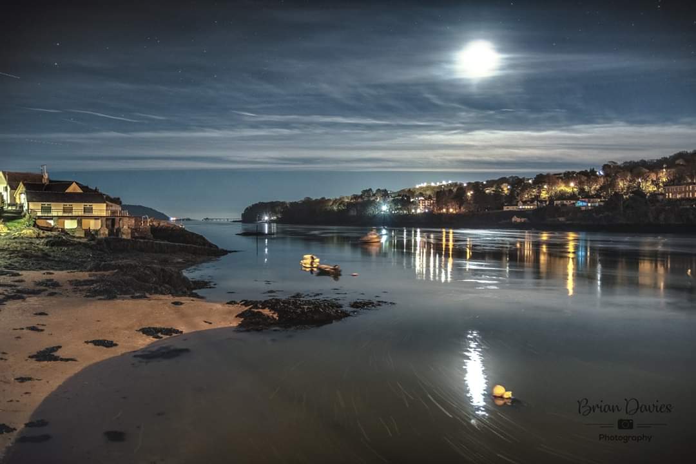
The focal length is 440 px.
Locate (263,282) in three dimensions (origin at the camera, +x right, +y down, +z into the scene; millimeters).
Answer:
(-6206, 3705, 32125)

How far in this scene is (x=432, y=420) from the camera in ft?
32.5

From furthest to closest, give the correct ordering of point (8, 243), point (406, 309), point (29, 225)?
point (29, 225)
point (8, 243)
point (406, 309)

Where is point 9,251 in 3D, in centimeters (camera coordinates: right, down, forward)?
(-2331, 131, 3019)

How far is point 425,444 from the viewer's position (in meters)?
8.92

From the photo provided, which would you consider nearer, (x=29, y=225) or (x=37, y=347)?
(x=37, y=347)

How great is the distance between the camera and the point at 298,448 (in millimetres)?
8523

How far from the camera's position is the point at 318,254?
6069 centimetres

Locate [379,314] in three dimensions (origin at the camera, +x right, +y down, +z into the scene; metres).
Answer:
(1.47, 3.90, 20.64)

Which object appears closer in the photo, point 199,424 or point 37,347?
point 199,424

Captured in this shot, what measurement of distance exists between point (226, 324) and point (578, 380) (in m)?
12.3

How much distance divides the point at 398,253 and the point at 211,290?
3750 cm

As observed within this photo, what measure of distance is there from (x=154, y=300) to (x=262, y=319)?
5354 millimetres

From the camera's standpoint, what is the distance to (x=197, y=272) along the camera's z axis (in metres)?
36.4

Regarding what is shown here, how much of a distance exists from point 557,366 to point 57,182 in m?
70.9

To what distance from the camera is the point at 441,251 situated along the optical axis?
66.6 meters

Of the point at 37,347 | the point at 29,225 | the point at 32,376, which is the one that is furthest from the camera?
the point at 29,225

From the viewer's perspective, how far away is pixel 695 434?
30.9 feet

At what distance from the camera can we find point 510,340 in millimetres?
16547

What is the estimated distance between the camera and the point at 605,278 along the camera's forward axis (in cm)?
3591

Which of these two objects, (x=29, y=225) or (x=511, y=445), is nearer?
(x=511, y=445)

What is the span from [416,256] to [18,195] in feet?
176

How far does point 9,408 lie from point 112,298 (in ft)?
34.9
